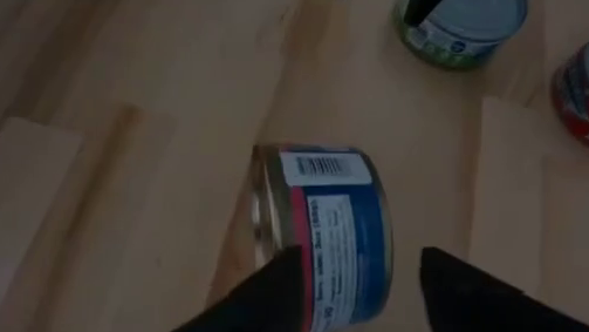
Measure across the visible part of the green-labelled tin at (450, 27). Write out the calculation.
Physical size ≈ 8.1 cm
Opposite edges: (396, 27), (519, 27)
Size in the image = 519 - 396 = 123 px
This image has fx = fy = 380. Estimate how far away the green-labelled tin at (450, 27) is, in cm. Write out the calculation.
Depth = focal length · physical size / size in the image = 380 · 8.1 / 123 = 25.0 cm
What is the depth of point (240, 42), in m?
0.250
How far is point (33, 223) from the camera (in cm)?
19.6
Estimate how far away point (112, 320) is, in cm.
18.8
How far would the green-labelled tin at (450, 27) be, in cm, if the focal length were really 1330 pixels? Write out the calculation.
Depth = focal length · physical size / size in the image = 1330 · 8.1 / 123 = 87.6 cm
